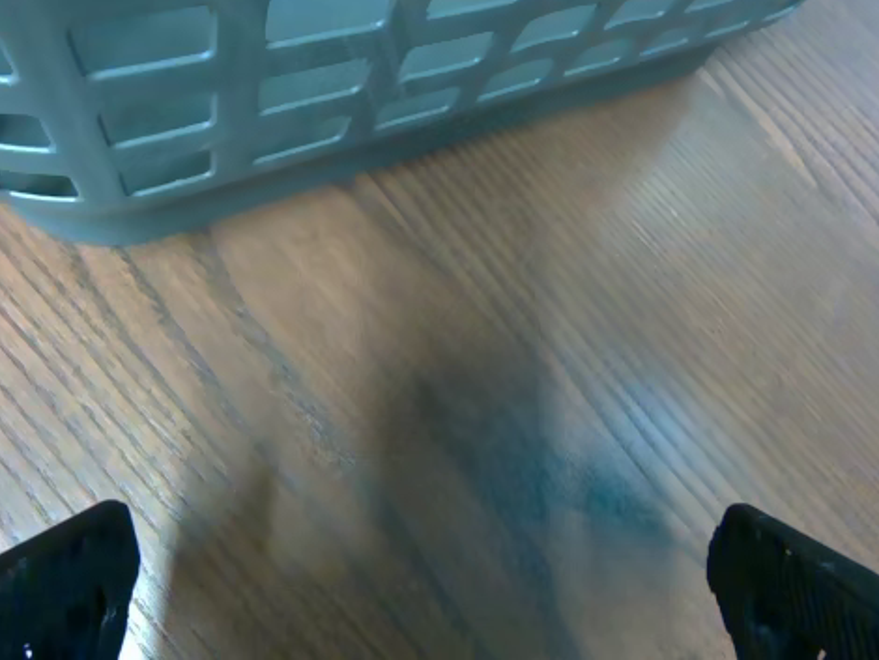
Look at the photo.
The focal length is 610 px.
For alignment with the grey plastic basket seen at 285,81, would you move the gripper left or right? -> left
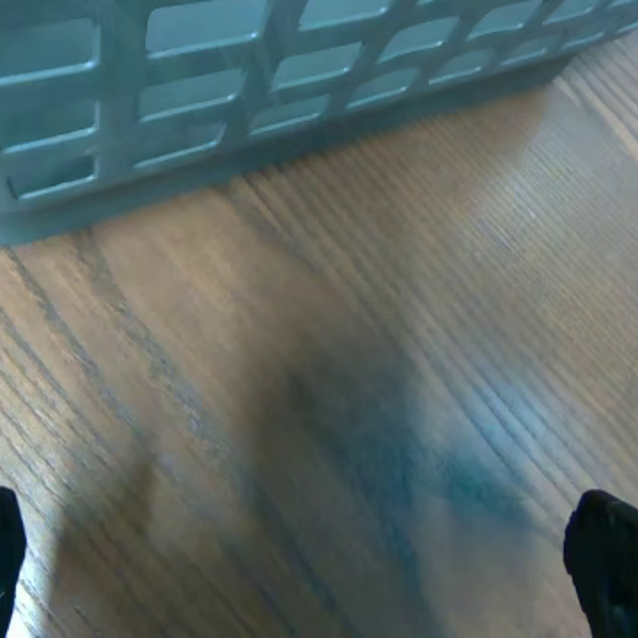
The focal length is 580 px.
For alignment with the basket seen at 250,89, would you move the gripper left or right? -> left
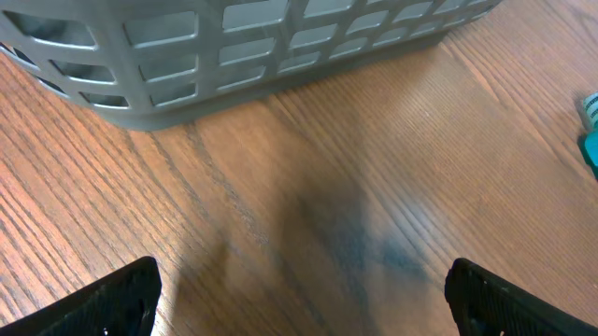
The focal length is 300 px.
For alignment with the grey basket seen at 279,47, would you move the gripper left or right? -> left
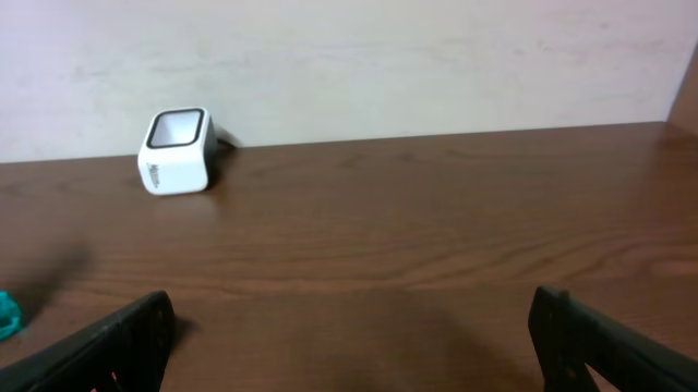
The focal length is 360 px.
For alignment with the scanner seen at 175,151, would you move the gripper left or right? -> left
